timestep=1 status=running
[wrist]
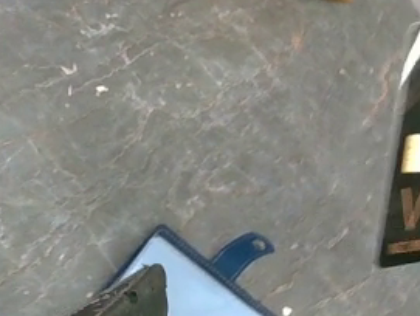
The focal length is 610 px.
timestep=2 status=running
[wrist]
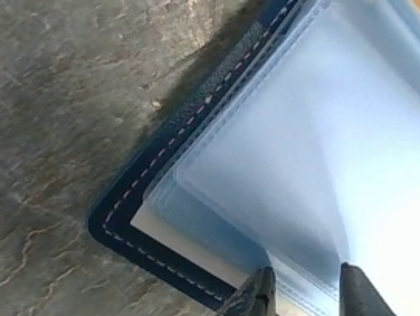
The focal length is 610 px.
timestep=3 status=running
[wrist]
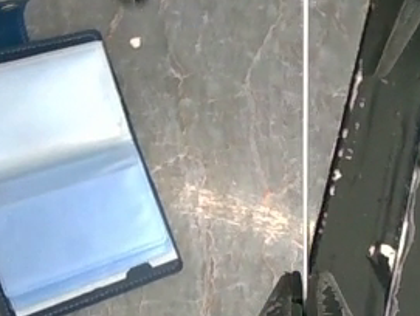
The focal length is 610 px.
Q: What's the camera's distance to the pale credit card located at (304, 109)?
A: approximately 428 mm
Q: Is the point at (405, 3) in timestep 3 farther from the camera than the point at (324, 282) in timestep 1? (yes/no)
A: no
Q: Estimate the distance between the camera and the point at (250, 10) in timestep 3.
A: approximately 435 mm
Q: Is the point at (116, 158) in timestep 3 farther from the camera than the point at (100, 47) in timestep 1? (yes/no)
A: no
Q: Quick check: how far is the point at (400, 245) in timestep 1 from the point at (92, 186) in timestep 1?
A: approximately 295 mm
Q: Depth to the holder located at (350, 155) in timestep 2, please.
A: approximately 140 mm
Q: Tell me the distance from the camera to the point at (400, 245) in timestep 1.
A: approximately 131 mm
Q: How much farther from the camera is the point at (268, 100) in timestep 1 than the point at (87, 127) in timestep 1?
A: approximately 106 mm
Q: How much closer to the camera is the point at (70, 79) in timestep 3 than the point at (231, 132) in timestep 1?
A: 120 mm
